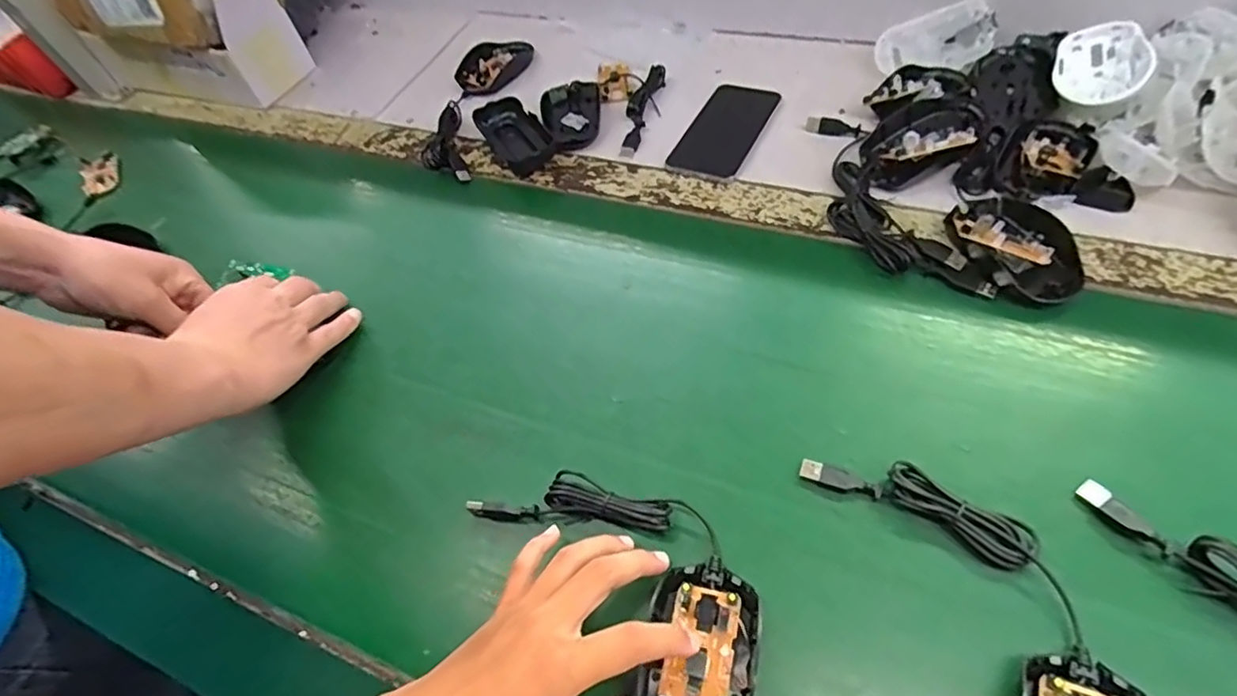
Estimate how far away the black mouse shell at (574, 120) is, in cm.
61.9
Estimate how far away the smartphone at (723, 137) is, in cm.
57.9
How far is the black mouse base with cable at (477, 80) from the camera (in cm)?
65.5
